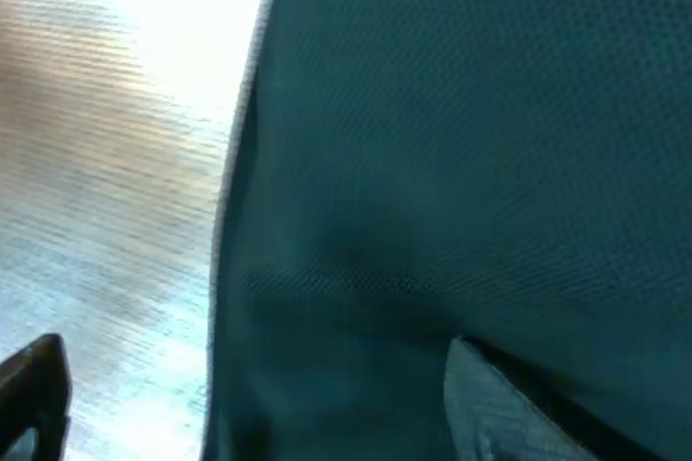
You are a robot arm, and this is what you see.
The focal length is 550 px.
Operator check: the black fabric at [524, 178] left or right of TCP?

The black fabric at [524, 178]? right.

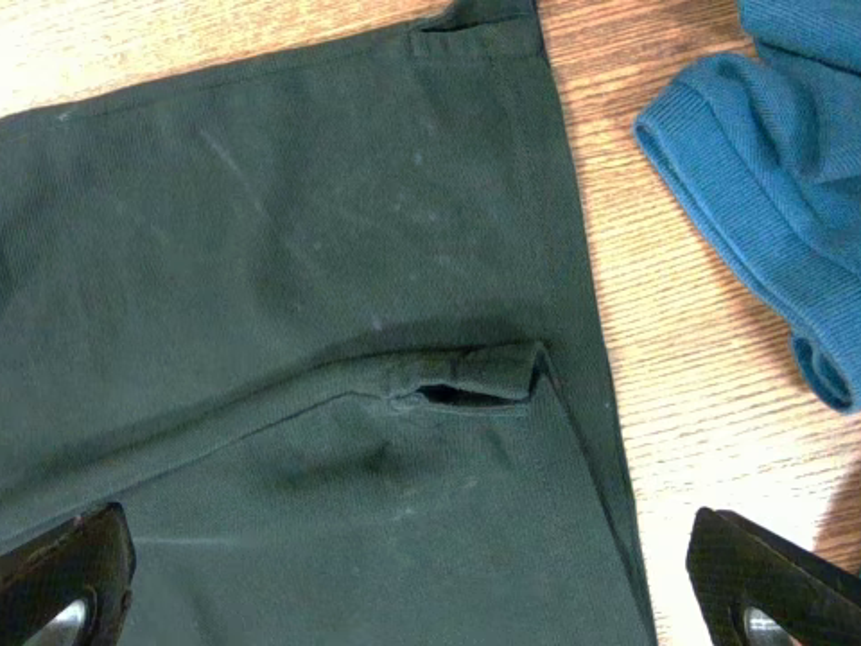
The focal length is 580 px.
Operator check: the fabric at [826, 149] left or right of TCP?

The fabric at [826, 149]? right.

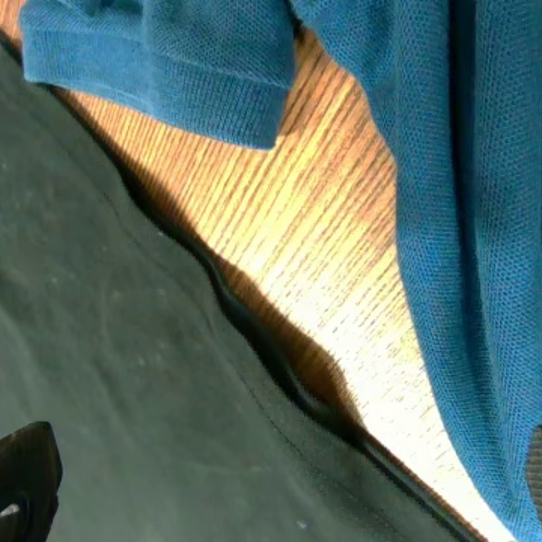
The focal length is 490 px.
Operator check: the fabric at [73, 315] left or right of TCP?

The fabric at [73, 315]? left.

